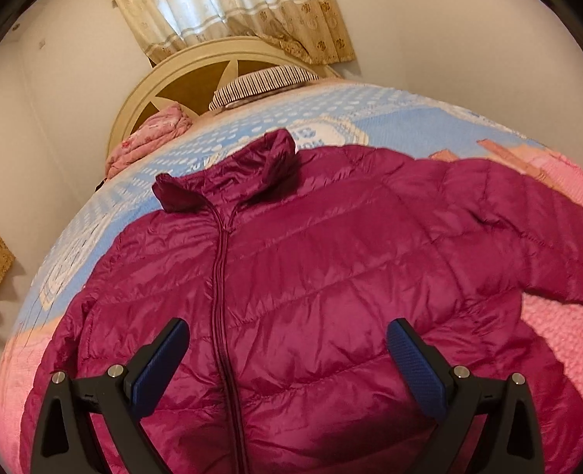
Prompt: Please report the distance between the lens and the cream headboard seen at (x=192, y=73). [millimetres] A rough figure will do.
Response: about 1216 millimetres

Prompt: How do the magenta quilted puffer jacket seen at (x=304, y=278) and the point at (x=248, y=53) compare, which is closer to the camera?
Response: the magenta quilted puffer jacket seen at (x=304, y=278)

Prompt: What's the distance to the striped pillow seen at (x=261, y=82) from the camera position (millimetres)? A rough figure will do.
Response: about 1139 millimetres

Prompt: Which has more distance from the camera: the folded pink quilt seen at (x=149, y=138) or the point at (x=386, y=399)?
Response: the folded pink quilt seen at (x=149, y=138)

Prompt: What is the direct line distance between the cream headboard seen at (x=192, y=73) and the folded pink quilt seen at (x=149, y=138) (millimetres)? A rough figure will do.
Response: about 584 millimetres

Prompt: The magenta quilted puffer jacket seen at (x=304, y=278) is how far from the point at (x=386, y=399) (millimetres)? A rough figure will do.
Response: about 88 millimetres

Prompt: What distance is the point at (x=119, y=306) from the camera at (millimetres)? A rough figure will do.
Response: about 182 millimetres

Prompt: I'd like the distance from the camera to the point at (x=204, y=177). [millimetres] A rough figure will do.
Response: about 355 millimetres

